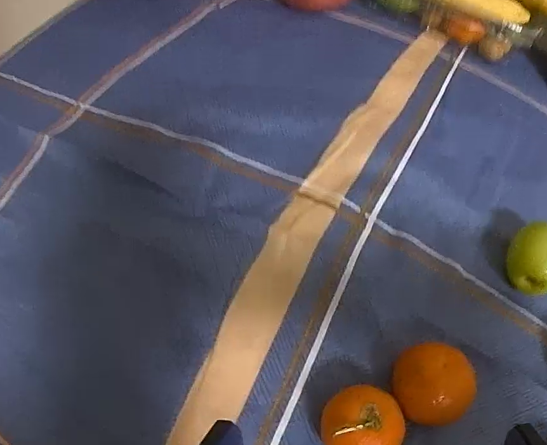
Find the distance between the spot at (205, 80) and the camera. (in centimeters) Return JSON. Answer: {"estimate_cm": 28.2}
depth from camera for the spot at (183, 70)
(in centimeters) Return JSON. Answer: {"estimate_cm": 29.1}
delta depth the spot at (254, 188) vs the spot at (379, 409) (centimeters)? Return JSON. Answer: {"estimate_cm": 8.9}
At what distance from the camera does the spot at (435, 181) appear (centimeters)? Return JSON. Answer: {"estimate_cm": 23.4}
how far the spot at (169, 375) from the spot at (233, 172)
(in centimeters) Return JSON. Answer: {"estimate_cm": 11.9}
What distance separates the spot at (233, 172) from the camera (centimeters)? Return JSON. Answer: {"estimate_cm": 23.1}
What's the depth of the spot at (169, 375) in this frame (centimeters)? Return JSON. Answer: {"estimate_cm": 16.8}
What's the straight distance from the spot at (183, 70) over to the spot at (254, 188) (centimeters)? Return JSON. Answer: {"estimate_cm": 13.8}
